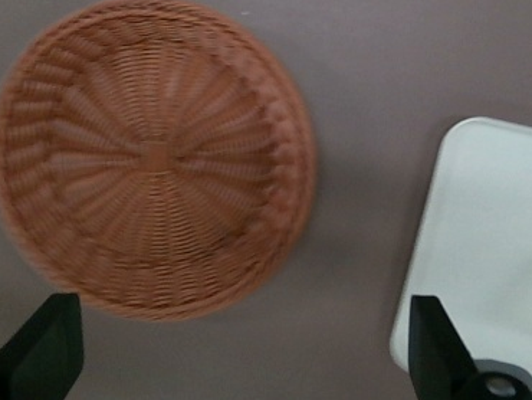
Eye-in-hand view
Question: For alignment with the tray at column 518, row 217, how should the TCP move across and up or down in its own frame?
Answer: The sideways and vertical offset from the gripper's axis to the tray at column 518, row 217 is 23.6 cm to the right and 10.3 cm down.

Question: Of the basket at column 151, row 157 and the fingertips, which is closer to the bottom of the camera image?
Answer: The fingertips are nearer the bottom of the camera image than the basket at column 151, row 157.

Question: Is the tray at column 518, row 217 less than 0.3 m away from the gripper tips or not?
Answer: no

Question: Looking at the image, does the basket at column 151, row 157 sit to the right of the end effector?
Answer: no

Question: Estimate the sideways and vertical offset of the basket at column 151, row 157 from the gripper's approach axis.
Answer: You'd move 11.9 cm to the left and 4.2 cm down.

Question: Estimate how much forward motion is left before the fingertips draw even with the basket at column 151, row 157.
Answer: Close to 36.5 cm.

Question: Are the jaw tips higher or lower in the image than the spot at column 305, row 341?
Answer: In the image, the jaw tips appear higher than the spot at column 305, row 341.

